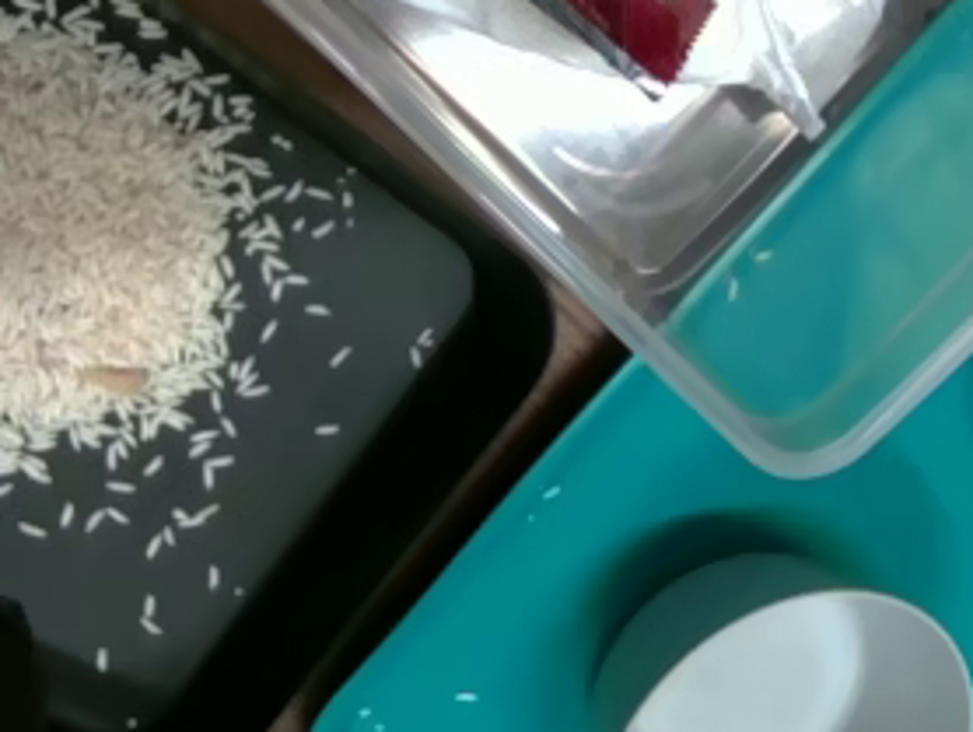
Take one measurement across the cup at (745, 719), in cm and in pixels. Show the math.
Real span: about 11.4 cm
Opposite edges: (600, 719), (971, 719)
Apparent span = 971 - 600 = 371 px
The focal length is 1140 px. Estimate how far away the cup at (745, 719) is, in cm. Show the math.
Distance = focal length * real span / apparent span = 1140 * 11.4 / 371 = 35.0 cm
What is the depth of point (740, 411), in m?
0.231
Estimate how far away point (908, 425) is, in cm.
36.5
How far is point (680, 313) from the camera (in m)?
0.316
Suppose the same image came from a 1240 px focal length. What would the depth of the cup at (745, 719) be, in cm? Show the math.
Distance = focal length * real span / apparent span = 1240 * 11.4 / 371 = 38.1 cm
